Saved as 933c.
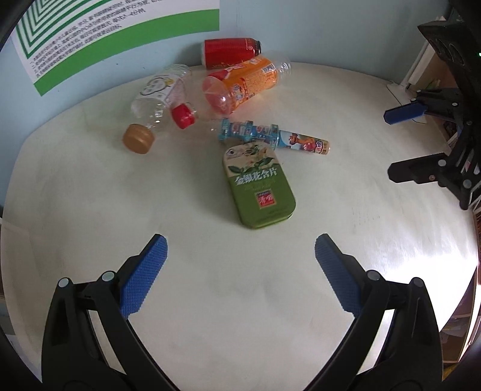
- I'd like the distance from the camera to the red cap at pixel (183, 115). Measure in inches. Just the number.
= 8.4
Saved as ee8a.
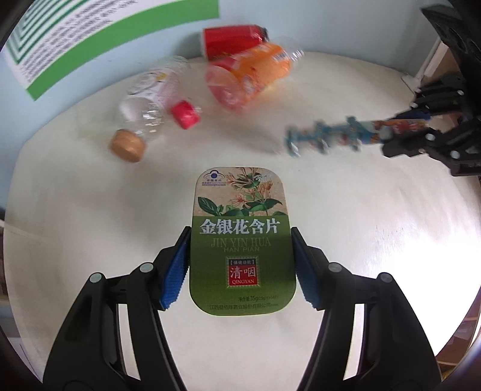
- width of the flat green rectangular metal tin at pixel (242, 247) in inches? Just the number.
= 2.3
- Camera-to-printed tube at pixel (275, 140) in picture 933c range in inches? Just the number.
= 8.8
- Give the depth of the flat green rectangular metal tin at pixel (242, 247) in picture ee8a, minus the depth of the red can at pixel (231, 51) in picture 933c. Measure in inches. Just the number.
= -6.9
